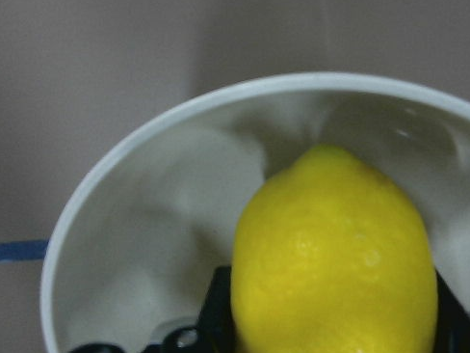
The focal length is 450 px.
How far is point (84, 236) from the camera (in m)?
0.120
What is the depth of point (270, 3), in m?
0.160
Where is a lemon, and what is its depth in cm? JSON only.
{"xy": [334, 276], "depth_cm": 11.3}
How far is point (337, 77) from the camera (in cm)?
9.3
